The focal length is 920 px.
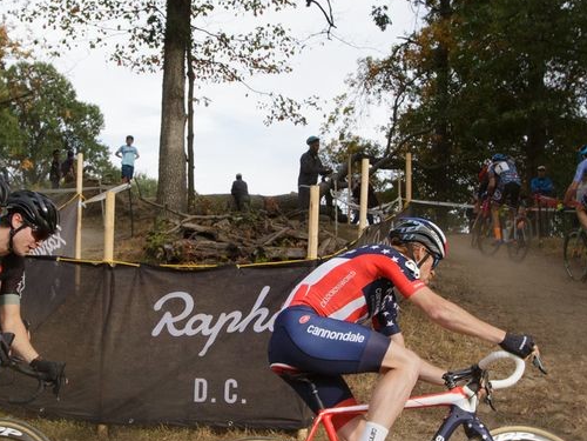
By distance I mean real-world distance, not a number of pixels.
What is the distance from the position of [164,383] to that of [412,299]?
383cm

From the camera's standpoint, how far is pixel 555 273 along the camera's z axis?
16868 mm

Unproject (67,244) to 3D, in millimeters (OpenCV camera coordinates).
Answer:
(-3382, 351, 13550)

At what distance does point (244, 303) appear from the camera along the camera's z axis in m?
8.00

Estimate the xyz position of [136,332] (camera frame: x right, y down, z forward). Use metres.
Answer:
(-1.39, 0.99, 8.07)

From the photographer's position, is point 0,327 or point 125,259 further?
point 125,259

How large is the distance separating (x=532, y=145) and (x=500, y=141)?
1674mm

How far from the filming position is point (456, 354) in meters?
11.1

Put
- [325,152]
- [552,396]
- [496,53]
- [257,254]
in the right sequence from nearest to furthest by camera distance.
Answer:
[552,396] → [257,254] → [496,53] → [325,152]

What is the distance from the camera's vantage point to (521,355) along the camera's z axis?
4.57m

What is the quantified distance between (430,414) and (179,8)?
13456 millimetres

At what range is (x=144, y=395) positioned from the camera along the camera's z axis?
801 cm

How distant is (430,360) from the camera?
35.8 feet

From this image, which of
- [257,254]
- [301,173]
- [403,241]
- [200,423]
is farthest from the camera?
[301,173]

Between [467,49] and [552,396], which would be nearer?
[552,396]

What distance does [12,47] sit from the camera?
3661 cm

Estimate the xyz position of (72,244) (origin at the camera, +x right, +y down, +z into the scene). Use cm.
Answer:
(-334, 35, 1367)

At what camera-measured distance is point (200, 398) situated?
26.3 feet

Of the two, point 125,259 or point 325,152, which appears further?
point 325,152

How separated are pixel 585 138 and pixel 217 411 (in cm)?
2554

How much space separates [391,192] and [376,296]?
3047 cm

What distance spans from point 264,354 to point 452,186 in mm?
28951

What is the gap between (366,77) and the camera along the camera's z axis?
37.1 meters
